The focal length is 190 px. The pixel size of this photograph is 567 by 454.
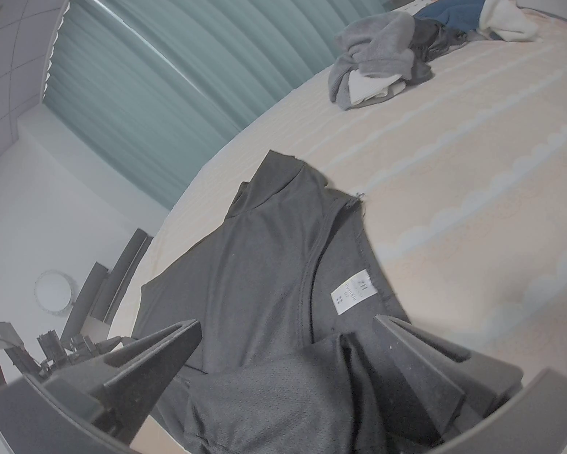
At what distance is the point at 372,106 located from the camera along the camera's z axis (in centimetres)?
26.9

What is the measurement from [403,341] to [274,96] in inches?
63.54

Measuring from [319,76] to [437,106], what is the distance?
0.81m

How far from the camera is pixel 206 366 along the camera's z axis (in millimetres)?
171

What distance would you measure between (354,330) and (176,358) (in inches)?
4.15

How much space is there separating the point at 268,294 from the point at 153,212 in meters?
2.74

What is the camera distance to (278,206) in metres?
0.26

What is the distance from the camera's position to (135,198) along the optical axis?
2.08 m

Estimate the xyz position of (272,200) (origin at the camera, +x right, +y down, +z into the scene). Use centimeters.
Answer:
(-1.6, -3.9, 28.0)

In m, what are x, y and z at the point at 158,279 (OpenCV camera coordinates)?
(-0.349, 0.147, 0.456)

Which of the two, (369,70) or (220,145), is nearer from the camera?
(369,70)

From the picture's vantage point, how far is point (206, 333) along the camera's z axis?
0.661 ft

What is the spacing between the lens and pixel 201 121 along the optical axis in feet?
4.78

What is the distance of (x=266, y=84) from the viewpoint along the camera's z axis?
1207 millimetres

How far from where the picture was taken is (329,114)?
36.1 centimetres

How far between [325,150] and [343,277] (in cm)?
21.5

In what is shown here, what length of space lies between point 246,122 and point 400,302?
5.547 ft

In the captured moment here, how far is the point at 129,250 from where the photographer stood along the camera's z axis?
1.81 m

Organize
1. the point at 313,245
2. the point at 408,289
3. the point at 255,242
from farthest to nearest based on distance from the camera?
1. the point at 255,242
2. the point at 313,245
3. the point at 408,289

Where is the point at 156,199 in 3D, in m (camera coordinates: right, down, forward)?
(-1.779, -0.383, 2.303)

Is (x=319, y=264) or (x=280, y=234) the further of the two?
(x=280, y=234)

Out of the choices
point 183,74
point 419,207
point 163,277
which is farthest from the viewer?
point 183,74

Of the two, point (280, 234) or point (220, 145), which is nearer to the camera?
point (280, 234)
